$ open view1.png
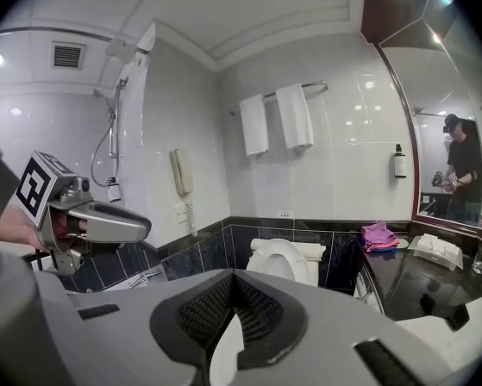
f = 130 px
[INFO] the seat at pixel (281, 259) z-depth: 0.585 meters.
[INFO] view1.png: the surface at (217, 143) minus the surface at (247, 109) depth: 0.148 meters.
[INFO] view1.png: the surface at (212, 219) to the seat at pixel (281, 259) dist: 0.465 meters.
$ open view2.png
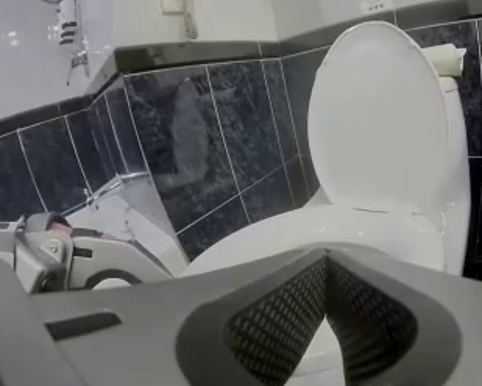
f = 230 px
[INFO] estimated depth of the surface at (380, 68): 0.398 meters.
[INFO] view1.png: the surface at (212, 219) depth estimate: 0.794 meters.
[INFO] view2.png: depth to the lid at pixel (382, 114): 0.425 meters.
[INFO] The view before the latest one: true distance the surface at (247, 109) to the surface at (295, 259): 0.854 meters.
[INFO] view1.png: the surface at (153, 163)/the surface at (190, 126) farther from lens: The surface at (190, 126).
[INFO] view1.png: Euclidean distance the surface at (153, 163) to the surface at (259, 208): 0.642 meters.
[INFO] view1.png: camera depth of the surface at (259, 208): 0.837 meters.
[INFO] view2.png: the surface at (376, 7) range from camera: 0.456 meters.
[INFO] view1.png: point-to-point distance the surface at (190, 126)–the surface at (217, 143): 0.230 meters.
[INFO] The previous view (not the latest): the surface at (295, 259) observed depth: 0.549 meters.
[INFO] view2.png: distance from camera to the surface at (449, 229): 0.359 meters.
